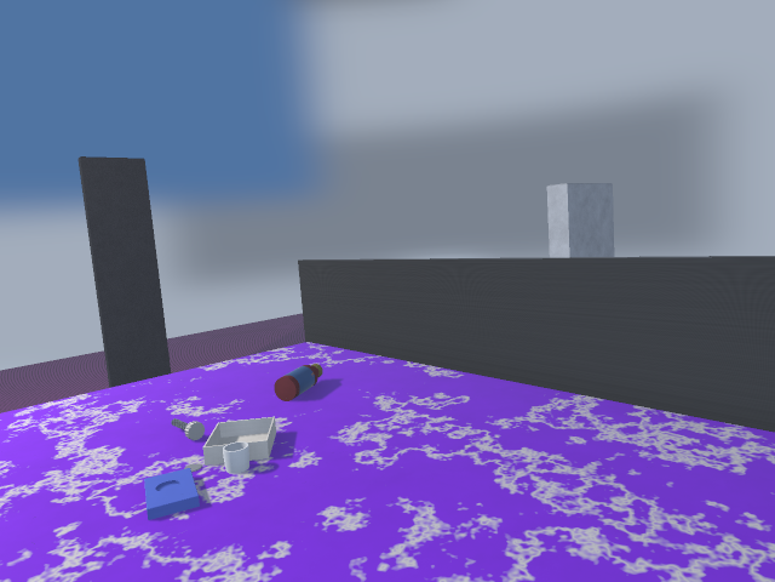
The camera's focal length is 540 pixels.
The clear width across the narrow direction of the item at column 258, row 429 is 0.084m.
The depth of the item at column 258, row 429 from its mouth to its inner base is 0.024m.
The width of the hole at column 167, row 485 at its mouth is 0.028m.
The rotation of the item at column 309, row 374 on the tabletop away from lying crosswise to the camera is 71 deg.
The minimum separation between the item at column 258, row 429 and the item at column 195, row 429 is 0.028m.
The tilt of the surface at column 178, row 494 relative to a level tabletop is 2 deg.
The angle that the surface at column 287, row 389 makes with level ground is 90 deg.
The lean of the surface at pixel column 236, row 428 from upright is 1 deg.
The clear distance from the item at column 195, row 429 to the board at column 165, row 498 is 0.132m.
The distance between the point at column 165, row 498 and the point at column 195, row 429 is 0.220m.
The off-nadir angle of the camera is 83 deg.
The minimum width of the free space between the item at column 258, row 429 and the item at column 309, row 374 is 0.151m.
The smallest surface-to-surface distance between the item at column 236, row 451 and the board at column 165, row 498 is 0.043m.
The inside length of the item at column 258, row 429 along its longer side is 0.095m.
